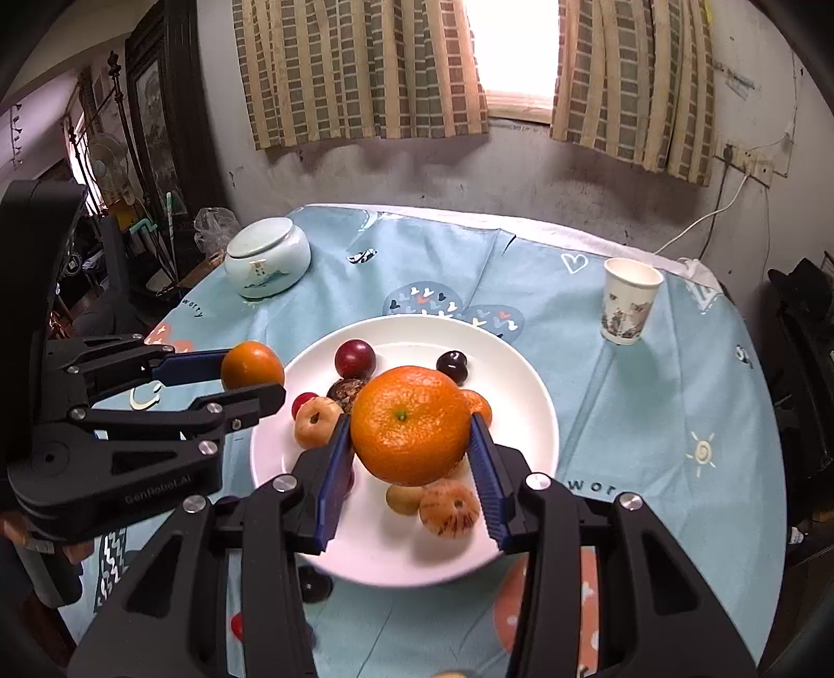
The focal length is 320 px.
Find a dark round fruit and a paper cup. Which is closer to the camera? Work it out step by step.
Dark round fruit: pixel (354, 361), depth: about 29.3 cm
Paper cup: pixel (632, 283), depth: about 26.4 cm
Depths: 26.4 < 29.3
Answer: paper cup
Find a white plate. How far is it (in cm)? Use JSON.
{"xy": [378, 547], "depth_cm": 20.0}
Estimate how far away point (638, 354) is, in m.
0.30
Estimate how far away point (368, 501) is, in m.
0.23
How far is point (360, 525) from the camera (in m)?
0.21
